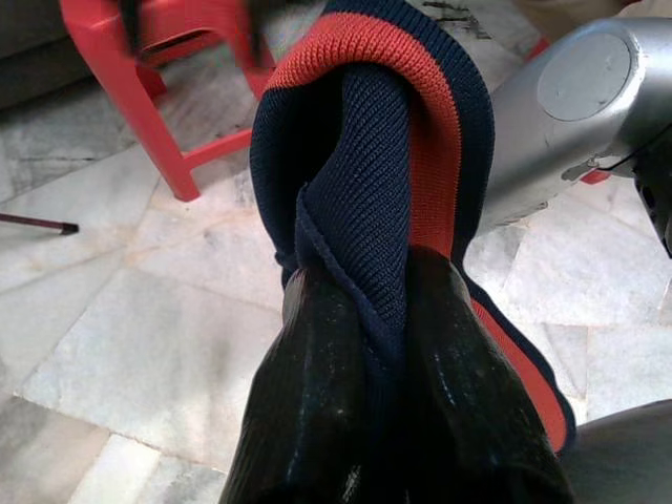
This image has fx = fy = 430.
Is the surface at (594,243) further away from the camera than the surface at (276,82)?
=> Yes
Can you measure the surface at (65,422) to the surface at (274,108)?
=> Roughly 97.9 centimeters
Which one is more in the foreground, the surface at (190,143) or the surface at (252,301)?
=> The surface at (252,301)
